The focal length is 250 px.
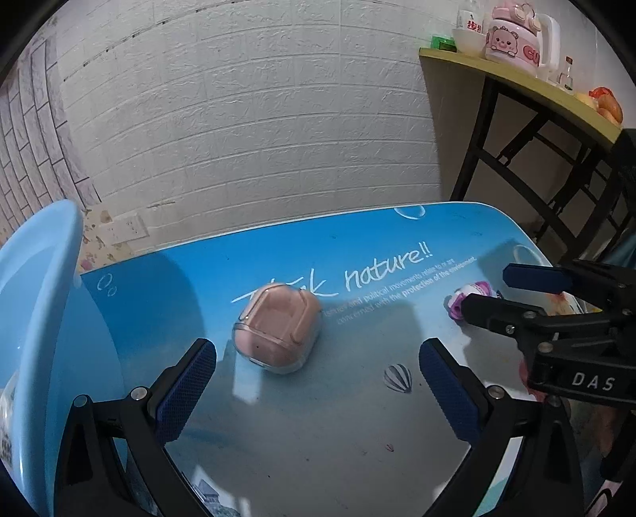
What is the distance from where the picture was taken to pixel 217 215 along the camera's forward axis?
65.2 cm

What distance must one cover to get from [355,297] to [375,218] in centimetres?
8.9

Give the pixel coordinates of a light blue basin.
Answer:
(35, 318)

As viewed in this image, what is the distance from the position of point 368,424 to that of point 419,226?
0.17 m

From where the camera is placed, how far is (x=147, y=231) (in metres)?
0.62

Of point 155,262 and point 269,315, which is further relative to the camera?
point 155,262

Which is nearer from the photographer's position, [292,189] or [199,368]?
[199,368]

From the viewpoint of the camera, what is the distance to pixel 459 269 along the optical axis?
174 millimetres

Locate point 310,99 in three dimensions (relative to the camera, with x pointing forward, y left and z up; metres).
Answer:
(0.462, 0.016, 0.389)

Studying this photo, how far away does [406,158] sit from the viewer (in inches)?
24.71

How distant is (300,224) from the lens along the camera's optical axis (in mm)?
208

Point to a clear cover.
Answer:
(278, 331)

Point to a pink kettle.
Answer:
(516,35)

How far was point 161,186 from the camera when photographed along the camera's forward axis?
53.0 centimetres

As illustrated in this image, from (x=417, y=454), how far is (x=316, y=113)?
61.5 centimetres

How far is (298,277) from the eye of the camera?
0.17 metres

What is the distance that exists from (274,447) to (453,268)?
17.7 centimetres

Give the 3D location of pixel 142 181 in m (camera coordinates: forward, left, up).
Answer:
(0.498, 0.468, 0.236)

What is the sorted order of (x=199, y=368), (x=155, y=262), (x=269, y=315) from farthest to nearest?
(x=155, y=262) → (x=269, y=315) → (x=199, y=368)

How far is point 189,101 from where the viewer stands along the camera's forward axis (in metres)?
0.39
